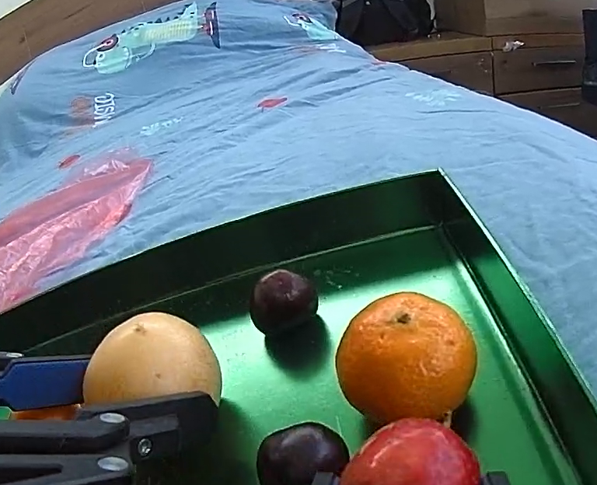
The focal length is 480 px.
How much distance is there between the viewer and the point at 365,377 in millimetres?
136

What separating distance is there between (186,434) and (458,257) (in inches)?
5.64

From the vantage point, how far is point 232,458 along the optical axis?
0.157 meters

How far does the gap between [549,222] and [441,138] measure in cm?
16.1

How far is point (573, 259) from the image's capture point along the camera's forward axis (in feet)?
0.598

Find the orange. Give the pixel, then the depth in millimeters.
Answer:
(406, 357), 130 millimeters

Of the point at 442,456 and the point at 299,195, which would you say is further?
the point at 299,195

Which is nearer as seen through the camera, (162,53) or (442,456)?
(442,456)

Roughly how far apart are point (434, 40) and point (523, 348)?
1.492 metres

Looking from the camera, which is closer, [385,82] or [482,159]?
[482,159]

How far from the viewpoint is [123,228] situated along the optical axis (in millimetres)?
371

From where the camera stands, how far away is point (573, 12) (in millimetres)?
1331

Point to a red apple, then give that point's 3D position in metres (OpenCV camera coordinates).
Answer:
(410,482), at (0.024, 0.052, 0.093)

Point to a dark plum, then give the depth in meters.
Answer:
[300,466], 0.122 meters

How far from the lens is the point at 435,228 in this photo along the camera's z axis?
24.2cm

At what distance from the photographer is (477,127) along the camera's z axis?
1.204 feet

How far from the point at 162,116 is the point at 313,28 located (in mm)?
634

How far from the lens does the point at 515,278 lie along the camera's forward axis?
147mm

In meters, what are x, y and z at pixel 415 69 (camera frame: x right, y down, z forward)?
(0.332, -0.556, 1.409)

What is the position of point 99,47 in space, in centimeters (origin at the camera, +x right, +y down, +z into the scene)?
(-56.1, -55.7, 116.2)
